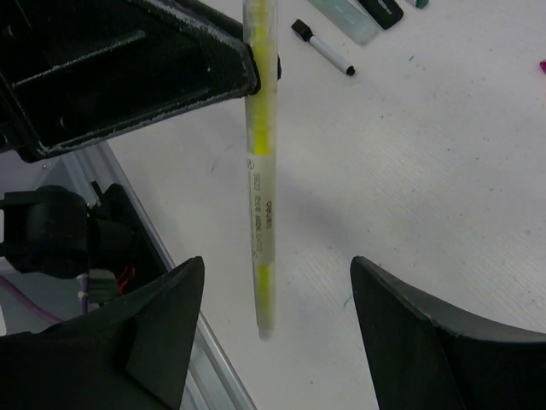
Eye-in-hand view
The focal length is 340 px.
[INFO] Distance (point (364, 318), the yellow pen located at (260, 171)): 7 cm.
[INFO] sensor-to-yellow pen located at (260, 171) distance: 11 cm.
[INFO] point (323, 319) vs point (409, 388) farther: Point (323, 319).
